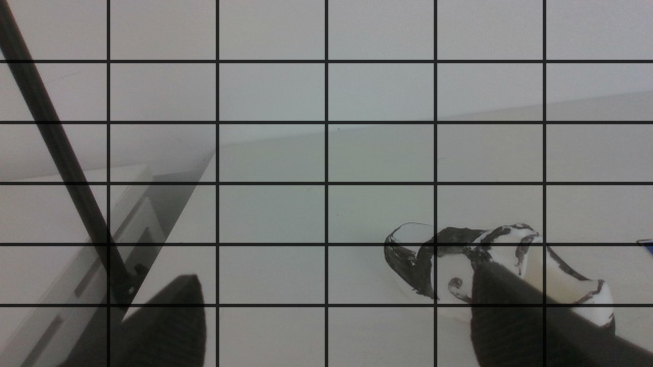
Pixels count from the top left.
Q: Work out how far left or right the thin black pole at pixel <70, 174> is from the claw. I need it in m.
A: 0.242 m left.
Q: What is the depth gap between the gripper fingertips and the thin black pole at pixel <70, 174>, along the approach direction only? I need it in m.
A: 0.310 m.
